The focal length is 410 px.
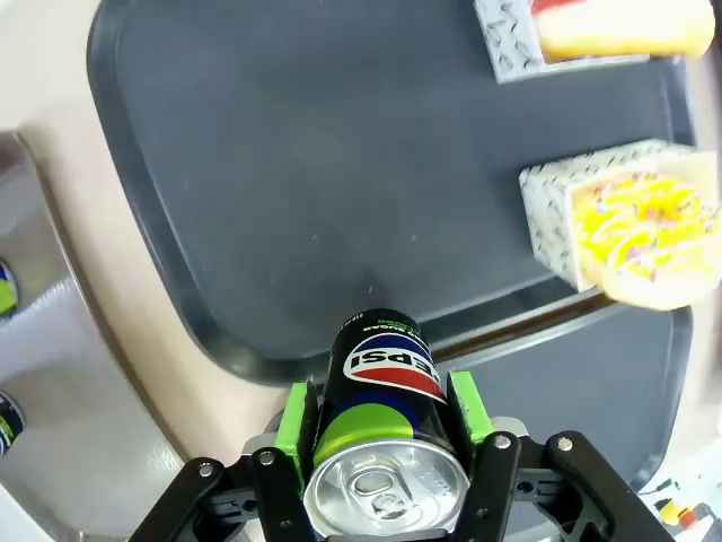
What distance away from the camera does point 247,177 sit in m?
0.21

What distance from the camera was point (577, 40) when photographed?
0.12 m

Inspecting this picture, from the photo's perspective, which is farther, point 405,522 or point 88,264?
point 88,264

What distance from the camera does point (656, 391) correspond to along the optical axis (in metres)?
0.28

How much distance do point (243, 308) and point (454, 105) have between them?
0.541 ft

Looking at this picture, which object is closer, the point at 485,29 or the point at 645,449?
the point at 485,29

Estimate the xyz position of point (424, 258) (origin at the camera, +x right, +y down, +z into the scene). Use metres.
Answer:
(0.036, -0.010, 0.228)

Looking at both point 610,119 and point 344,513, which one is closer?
point 344,513

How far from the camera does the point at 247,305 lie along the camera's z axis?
235 mm

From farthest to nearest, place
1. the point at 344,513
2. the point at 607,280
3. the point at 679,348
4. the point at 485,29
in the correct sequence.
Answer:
the point at 679,348, the point at 485,29, the point at 607,280, the point at 344,513

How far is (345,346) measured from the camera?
0.17 m

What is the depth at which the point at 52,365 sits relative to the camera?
243mm

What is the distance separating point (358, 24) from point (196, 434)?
11.35 inches

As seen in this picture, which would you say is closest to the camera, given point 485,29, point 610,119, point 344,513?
point 344,513

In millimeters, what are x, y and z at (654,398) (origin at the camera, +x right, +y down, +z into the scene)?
(257, 106, 281)

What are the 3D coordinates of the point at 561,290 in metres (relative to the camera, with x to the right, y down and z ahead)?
(0.127, 0.009, 0.239)

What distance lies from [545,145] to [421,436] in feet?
0.57

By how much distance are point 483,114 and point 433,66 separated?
3.7 cm

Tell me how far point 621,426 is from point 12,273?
0.50m

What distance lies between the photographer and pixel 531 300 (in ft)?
0.79

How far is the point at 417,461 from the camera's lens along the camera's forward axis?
10.5cm

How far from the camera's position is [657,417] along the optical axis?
29.1 cm

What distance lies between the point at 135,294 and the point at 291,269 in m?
0.10
